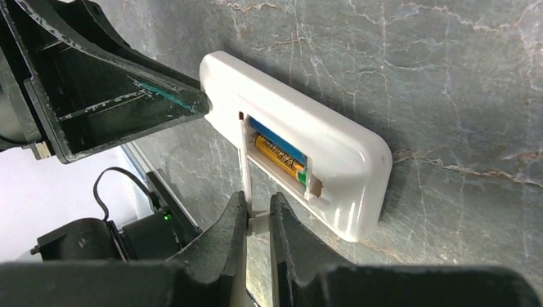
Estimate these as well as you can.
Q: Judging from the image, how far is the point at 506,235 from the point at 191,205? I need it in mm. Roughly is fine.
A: 326 mm
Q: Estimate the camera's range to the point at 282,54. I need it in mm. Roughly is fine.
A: 169 mm
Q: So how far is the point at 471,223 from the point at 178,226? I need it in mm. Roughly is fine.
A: 356 mm
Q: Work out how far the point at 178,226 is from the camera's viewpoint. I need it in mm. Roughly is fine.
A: 418 mm
